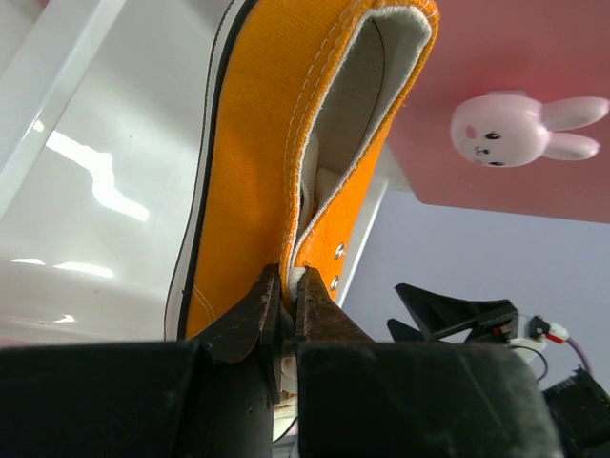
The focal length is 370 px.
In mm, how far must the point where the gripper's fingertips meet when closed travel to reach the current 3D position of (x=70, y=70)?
131

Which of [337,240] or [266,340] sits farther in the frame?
[337,240]

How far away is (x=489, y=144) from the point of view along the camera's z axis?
0.201 m

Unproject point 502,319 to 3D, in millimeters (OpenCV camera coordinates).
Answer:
(215, 93, 408)

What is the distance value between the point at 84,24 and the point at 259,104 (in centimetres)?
10.0

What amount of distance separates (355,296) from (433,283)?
0.174 metres

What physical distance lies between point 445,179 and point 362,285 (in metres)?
0.565

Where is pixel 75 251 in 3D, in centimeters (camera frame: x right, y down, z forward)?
(-20.7, 1.5, 33.0)

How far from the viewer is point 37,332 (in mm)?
309

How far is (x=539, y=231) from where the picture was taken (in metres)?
0.712

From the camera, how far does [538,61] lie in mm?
174

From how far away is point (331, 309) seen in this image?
3.89 inches

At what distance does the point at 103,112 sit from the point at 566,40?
328mm

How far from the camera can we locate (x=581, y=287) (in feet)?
2.120

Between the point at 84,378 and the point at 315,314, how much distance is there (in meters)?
0.067

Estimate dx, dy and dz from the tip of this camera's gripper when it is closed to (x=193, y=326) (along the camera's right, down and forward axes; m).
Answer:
(-0.043, 0.023, 0.009)

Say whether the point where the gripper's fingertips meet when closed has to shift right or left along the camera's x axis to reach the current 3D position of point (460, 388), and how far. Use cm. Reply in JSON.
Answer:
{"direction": "right", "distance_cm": 1.9}

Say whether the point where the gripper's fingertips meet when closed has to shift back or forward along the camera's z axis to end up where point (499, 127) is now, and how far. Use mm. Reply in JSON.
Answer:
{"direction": "forward", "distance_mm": 40}

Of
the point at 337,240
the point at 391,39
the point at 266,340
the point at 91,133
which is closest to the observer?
the point at 266,340

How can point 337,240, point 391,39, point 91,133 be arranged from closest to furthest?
1. point 391,39
2. point 337,240
3. point 91,133

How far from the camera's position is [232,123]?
121 millimetres

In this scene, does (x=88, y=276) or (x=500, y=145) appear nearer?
(x=500, y=145)

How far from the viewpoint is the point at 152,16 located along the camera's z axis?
0.321 meters

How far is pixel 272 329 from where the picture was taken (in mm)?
87

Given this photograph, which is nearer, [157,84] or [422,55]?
[422,55]

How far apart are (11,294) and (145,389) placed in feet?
1.129

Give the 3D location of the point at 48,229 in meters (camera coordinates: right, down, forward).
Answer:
(-0.216, -0.004, 0.308)
